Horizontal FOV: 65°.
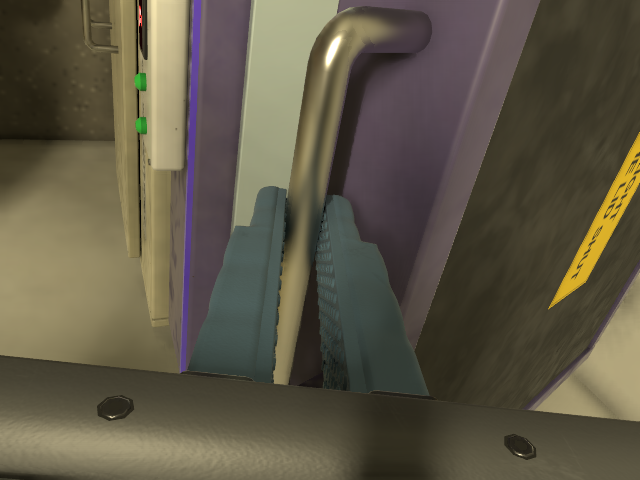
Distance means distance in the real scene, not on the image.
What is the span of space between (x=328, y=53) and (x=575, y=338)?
22.60 inches

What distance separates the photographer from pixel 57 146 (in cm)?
121.4

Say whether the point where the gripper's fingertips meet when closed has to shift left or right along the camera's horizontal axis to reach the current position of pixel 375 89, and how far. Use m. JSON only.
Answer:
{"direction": "right", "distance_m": 0.030}

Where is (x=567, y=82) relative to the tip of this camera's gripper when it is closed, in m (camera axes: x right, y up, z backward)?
(0.119, 0.062, -0.017)

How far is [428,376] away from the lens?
298 mm

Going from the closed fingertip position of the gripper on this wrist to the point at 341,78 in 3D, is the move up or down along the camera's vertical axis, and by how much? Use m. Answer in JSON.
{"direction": "up", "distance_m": 0.041}

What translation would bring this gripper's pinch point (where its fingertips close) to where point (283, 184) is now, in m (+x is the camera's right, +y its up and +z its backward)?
(-0.026, 0.043, -0.258)

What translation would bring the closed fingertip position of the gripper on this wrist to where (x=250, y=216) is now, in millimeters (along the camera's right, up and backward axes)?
(-58, 13, -263)

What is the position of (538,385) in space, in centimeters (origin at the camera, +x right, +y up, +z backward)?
(25.8, -17.2, -59.1)

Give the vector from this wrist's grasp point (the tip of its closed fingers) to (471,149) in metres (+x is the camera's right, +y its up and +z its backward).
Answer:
(0.064, 0.024, 0.023)

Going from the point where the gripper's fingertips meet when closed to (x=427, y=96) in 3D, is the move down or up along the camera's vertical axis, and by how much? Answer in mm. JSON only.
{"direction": "up", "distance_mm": 43}

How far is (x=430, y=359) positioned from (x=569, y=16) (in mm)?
183

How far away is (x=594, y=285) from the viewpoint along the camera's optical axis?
20.32 inches

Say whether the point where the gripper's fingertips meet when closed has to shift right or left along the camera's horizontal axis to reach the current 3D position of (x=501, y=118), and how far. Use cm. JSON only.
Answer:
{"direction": "right", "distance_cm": 8.0}

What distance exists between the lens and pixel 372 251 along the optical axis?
157 mm

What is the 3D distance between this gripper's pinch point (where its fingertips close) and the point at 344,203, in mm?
22

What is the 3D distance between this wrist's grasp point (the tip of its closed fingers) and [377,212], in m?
0.033

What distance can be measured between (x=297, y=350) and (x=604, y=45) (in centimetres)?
21.7

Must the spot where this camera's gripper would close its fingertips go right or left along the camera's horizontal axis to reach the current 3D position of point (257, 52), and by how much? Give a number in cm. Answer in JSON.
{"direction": "left", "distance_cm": 4.1}

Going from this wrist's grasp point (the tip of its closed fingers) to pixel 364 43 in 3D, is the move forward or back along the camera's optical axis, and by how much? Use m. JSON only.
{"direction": "back", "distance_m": 0.053}
